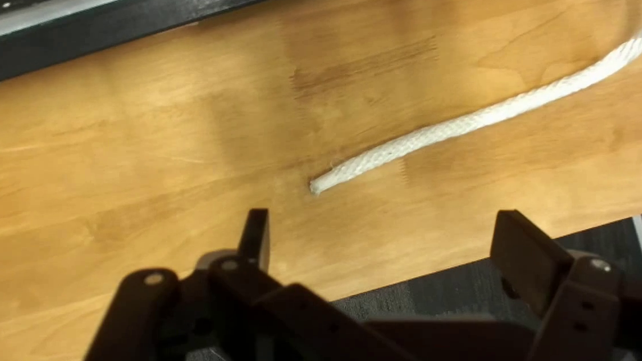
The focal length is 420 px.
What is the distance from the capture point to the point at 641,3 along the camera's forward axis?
1.305 ft

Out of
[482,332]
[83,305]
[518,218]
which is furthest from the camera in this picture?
[83,305]

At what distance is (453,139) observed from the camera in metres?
0.400

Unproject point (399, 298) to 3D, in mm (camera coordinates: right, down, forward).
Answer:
(223, 337, 1204)

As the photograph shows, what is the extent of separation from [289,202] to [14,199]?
243mm

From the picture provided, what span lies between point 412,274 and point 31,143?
370 millimetres

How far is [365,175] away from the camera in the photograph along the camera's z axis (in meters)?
0.395

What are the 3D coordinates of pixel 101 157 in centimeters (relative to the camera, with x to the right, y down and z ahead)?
(-19.4, -2.0, 36.3)

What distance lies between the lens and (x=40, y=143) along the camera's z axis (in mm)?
355

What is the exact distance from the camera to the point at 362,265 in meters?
0.412

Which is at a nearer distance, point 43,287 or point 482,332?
point 482,332

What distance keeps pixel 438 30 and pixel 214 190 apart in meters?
0.249

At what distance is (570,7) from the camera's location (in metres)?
0.390

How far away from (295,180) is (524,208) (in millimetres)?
229

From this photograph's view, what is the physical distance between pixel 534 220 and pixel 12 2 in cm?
47.9

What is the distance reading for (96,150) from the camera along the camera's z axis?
1.187 ft

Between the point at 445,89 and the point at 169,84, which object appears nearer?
the point at 169,84

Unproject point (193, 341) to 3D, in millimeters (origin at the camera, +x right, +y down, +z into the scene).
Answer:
(-35, 44, 112)

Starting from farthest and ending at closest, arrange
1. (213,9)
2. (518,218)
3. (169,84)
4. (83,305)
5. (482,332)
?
(83,305) > (169,84) > (213,9) > (518,218) > (482,332)

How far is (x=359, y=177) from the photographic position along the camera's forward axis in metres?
0.395

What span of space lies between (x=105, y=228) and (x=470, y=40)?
14.69 inches

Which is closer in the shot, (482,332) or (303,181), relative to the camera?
(482,332)

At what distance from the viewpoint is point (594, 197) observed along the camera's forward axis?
0.429m
